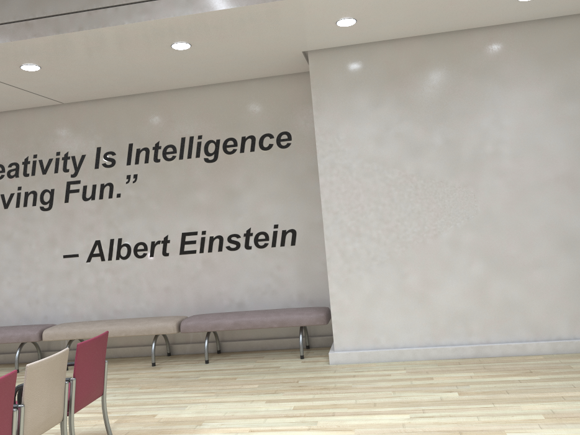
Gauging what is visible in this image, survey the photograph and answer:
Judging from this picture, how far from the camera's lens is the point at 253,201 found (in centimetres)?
718

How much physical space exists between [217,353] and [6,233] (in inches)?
136

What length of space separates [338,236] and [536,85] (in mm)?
2635

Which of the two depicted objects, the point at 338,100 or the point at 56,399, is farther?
the point at 338,100

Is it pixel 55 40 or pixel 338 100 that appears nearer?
pixel 55 40

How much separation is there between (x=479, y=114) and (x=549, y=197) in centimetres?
115

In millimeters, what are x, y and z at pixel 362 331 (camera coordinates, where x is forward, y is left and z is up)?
(6102, -810, -1268)

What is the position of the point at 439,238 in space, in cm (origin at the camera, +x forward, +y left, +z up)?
(595, -162, -23)

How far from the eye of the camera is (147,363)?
22.9ft

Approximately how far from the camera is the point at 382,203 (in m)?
6.05

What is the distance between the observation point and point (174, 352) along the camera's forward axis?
288 inches

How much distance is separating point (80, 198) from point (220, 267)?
86.4 inches

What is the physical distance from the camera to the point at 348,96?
240 inches

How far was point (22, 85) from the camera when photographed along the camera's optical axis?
21.4 feet

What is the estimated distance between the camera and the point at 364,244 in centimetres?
609

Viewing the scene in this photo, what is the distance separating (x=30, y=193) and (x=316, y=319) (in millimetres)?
4396

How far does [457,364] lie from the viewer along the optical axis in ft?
18.6

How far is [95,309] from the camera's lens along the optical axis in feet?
24.8

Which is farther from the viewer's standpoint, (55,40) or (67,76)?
(67,76)

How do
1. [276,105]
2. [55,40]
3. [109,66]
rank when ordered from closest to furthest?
[55,40], [109,66], [276,105]

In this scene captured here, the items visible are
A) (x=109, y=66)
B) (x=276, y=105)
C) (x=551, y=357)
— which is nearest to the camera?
(x=551, y=357)

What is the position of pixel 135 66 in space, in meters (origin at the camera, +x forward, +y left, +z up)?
(6.15, 1.72, 1.68)

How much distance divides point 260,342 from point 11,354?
3.56 metres
